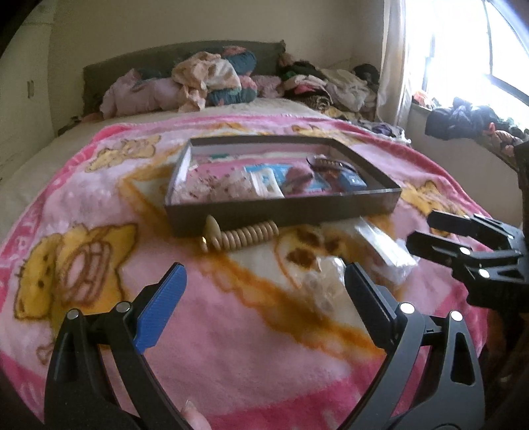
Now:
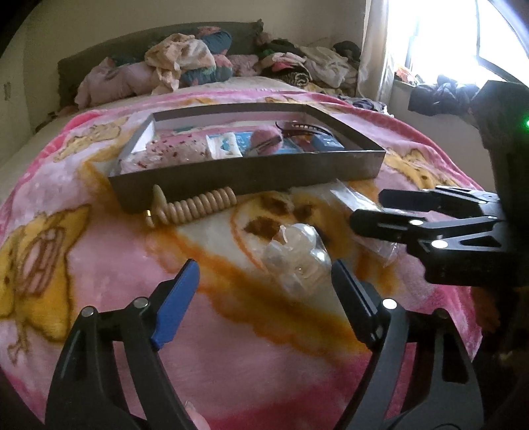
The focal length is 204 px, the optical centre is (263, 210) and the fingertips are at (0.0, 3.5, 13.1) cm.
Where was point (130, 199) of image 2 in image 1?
[184, 225]
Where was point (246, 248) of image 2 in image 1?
[288, 274]
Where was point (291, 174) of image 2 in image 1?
[322, 210]
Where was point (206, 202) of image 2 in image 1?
[253, 233]
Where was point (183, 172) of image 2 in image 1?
[234, 206]
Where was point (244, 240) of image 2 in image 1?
[286, 267]
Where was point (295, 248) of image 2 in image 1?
[327, 276]
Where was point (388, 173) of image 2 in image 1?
[403, 208]
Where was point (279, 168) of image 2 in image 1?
[313, 205]
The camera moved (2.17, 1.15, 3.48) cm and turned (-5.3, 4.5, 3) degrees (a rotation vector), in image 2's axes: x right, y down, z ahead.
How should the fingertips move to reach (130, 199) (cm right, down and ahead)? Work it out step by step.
In image 1: (184, 225)
Lens distortion: too large to triangulate
Depth by eye ~ 15.0 cm
Right of the camera ~ -11.6 cm
Down from the camera ~ -1.0 cm
Offset = (right, down, depth) - fingertips = (-11.6, -1.0, 15.0) - (0.0, 3.5, 13.1) = (-11.6, -4.5, 1.9) cm
Would the fingertips close on that exact spot? no
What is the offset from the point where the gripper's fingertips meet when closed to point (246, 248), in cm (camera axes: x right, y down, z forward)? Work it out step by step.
In image 1: (288, 274)
Lens distortion: small
With the camera's turn undone = (288, 274) rotated by (5.3, -4.5, -3) degrees = (274, 253)
Parallax in x = 274 - 246 = 28 px
Pixels from centre = 274 - 263 = 11 px
Depth = (focal length * move right - pixels from centre * move ahead) / parallax = (204 * 2.17 - 11 * 3.48) / 28 = (442.68 - 38.28) / 28 = 404.4 / 28 = 14.4 cm
Right of the camera = (x - centre x) * depth / focal length = (246 - 263) * 14.4 / 204 = -1.2 cm
Down from the camera = (y - centre y) * depth / focal length = (248 - 210) * 14.4 / 204 = 2.7 cm
Offset = (right, down, depth) - fingertips = (-1.2, 2.7, 14.4) - (0.0, 3.5, 13.1) = (-1.2, -0.8, 1.3) cm
Would the fingertips close on that exact spot? no
